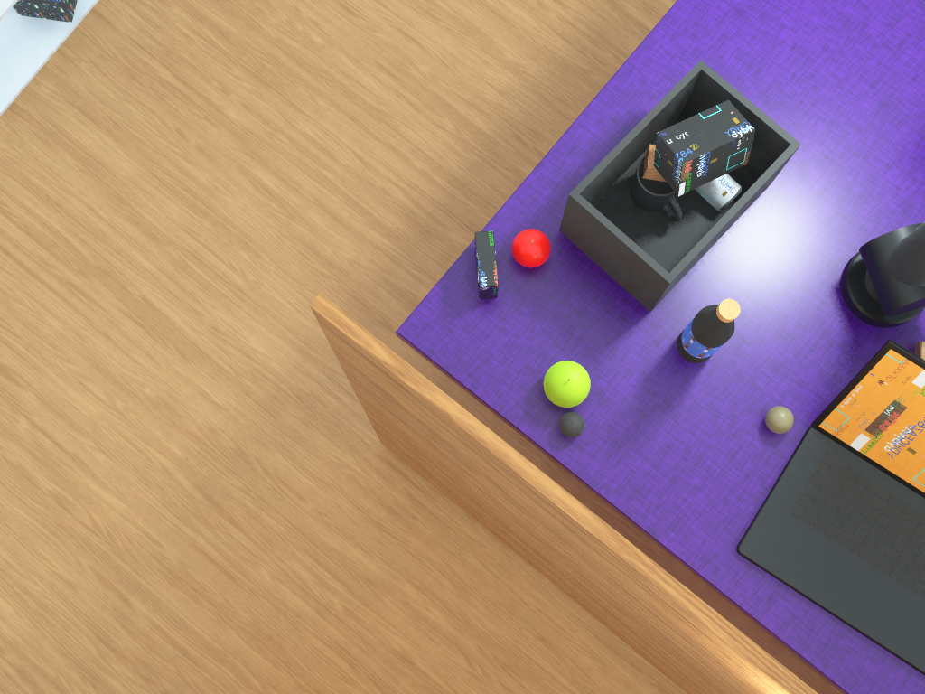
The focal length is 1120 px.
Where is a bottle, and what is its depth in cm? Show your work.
Pixel: (708, 331)
Edge pixels: (695, 316), (723, 343)
Apparent size = √((723 − 695)² + (343 − 316)²) = 39 px
Physical size ≈ 5.7 cm
Depth = focal length × physical size ÷ apparent size = 1120 × 5.7 ÷ 39 = 163.7 cm
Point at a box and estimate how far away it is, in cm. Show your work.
Pixel: (486, 265)
Edge pixels: (483, 231), (489, 298)
Apparent size = √((489 − 483)² + (298 − 231)²) = 67 px
Physical size ≈ 10.5 cm
Depth = focal length × physical size ÷ apparent size = 1120 × 10.5 ÷ 67 = 175.5 cm
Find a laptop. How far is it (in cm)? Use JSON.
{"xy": [857, 508], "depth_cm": 171.9}
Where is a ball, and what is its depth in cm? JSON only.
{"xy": [572, 425], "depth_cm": 171.9}
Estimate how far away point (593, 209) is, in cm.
165.7
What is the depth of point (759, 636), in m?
2.435
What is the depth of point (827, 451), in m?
1.739
